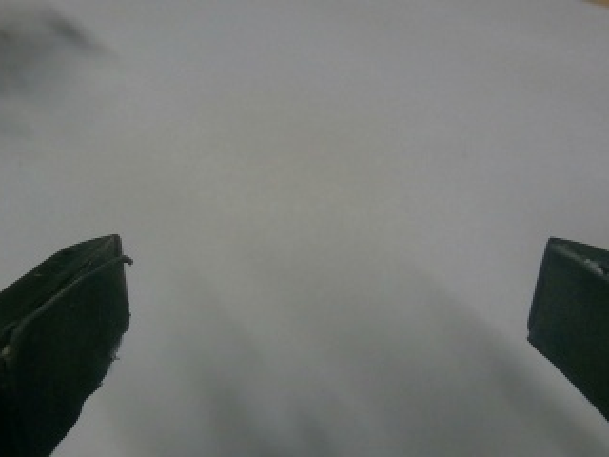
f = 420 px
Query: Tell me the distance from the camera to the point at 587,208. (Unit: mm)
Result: 208
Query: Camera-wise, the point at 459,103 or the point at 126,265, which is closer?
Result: point at 126,265
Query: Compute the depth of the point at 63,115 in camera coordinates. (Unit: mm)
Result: 262
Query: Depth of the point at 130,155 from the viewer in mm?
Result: 235
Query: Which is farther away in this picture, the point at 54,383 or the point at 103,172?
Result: point at 103,172
